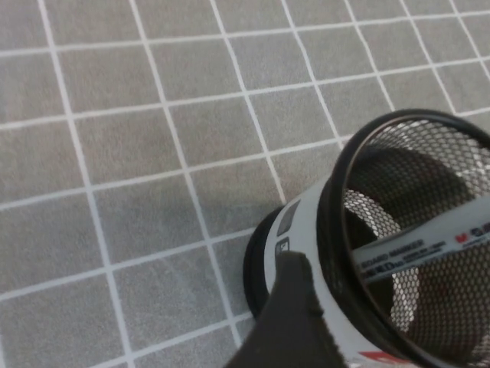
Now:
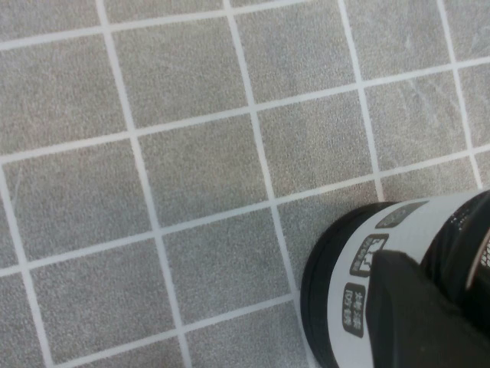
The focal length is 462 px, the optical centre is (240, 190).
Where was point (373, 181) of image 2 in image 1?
[128, 362]
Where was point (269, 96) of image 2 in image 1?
[16, 285]
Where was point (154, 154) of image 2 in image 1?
out of view
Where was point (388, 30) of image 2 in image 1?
[141, 215]
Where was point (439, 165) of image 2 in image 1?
[199, 338]
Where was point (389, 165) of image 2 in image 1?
[145, 344]
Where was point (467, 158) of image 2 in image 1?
[227, 327]
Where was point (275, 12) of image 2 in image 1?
[26, 208]
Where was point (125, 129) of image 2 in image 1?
out of view
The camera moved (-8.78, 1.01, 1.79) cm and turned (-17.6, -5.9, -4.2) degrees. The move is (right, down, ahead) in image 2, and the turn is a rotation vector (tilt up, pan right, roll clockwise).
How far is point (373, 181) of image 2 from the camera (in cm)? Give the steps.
In image 1: (128, 362)
Lens distortion: small
With the camera's turn undone = (128, 362) rotated by (17.6, 5.9, 4.2) degrees = (176, 205)
Parallax in x = 176 - 373 = -197 px
Pixels from centre = 176 - 240 = -64 px
Depth = (focal length × move right - pixels from centre × move ahead) / parallax = (462 × (-8.78) - (-64) × 1.79) / (-197) = (-4056.36 - (-114.56)) / (-197) = -3941.8 / (-197) = 20.0 cm
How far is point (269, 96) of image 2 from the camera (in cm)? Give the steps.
In image 1: (16, 285)
Lens distortion: small
With the camera's turn undone = (16, 285) rotated by (17.6, 5.9, 4.2) degrees = (73, 127)
Parallax in x = 73 - 269 = -196 px
Pixels from centre = 73 - 240 = -167 px
Depth = (focal length × move right - pixels from centre × move ahead) / parallax = (462 × (-8.78) - (-167) × 1.79) / (-196) = (-4056.36 - (-298.93)) / (-196) = -3757.43 / (-196) = 19.2 cm
